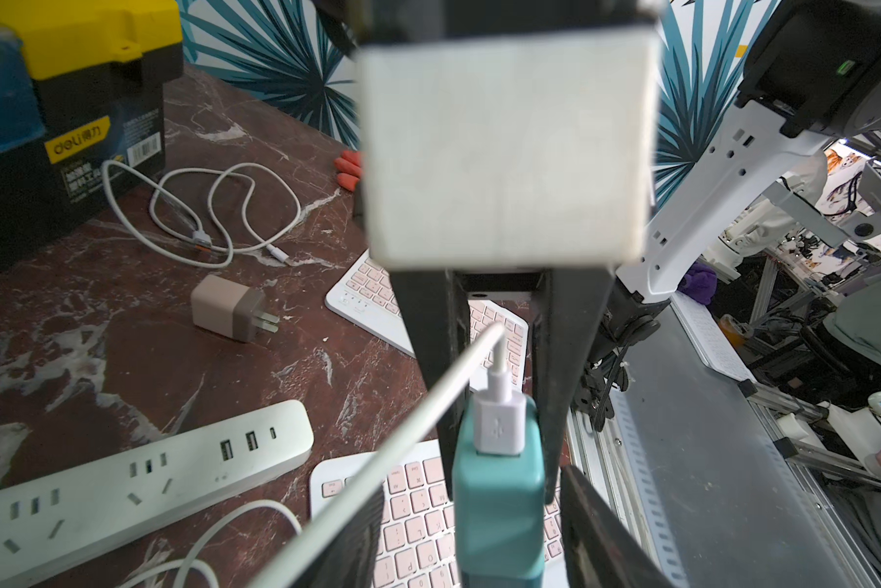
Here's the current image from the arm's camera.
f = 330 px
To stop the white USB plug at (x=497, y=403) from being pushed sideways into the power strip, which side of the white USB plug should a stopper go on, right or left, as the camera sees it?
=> left
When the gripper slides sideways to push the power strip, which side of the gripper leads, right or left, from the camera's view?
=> left
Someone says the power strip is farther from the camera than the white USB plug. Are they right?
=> yes
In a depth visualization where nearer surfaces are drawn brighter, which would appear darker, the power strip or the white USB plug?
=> the power strip
